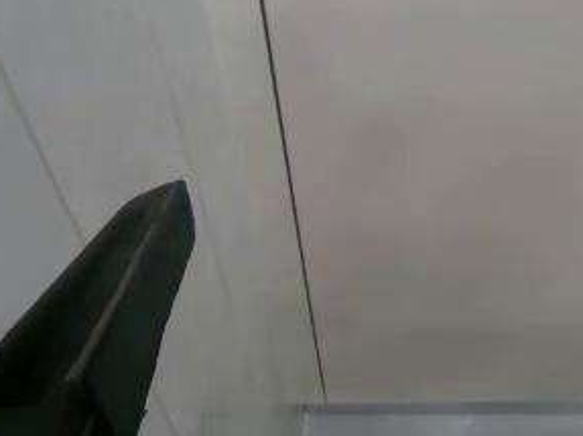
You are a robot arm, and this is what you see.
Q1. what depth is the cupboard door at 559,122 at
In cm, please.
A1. Its depth is about 44.6 centimetres.

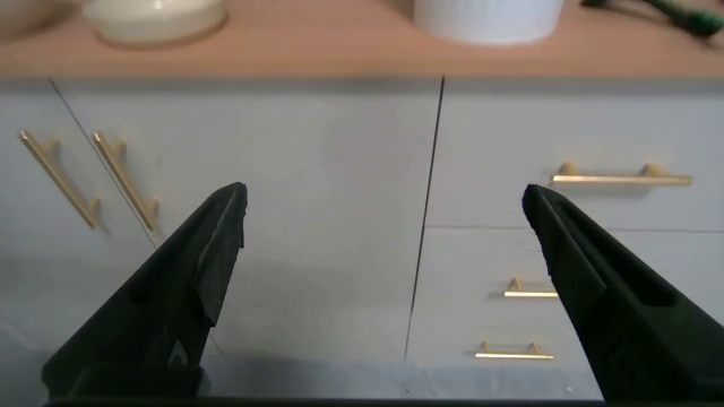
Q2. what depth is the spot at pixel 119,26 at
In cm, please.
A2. Its depth is about 30.9 centimetres.

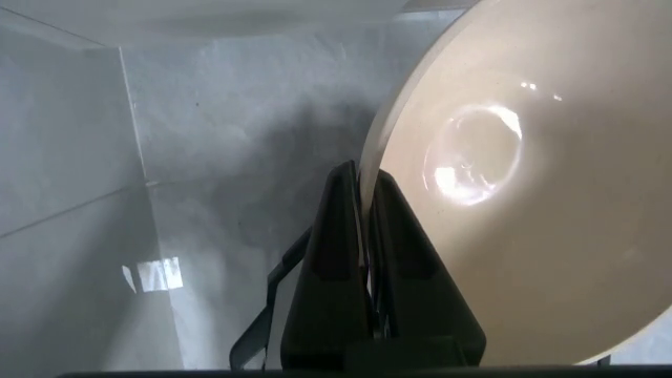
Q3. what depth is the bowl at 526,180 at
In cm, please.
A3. Its depth is about 17.0 centimetres.

